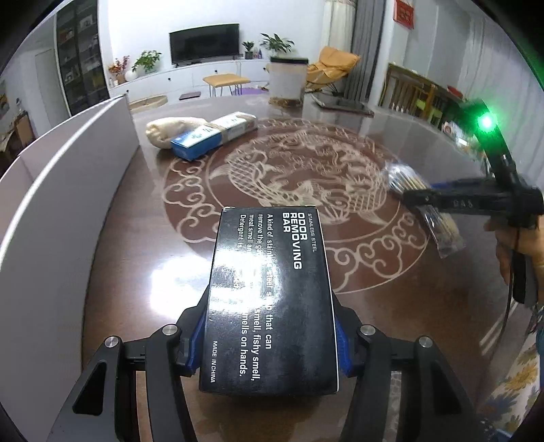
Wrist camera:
viewer distance to the bench seen at 136,244 - 0.172 m
point 141,170 distance to camera - 0.242 m
more distant: point 247,201 or the black box seen at 272,300 - point 247,201
point 123,330 distance from viewpoint - 0.124 m
d(the black box seen at 272,300, the bench seen at 136,244) - 0.153 m
depth at point 362,176 - 0.248 m
point 297,170 observed depth - 0.244 m
